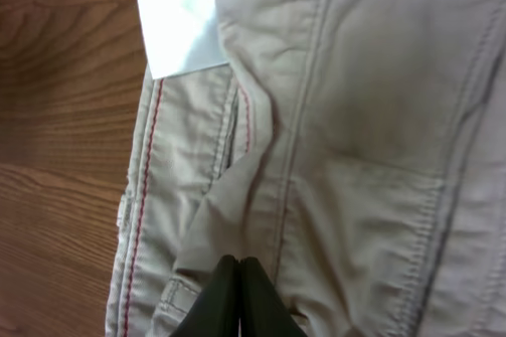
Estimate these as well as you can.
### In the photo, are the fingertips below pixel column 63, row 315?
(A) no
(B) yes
A

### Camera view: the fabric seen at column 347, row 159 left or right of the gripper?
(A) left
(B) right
B

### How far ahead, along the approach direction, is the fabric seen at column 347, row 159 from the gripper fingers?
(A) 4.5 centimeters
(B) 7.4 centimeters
B

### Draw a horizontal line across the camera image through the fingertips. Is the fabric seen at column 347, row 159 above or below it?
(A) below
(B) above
B

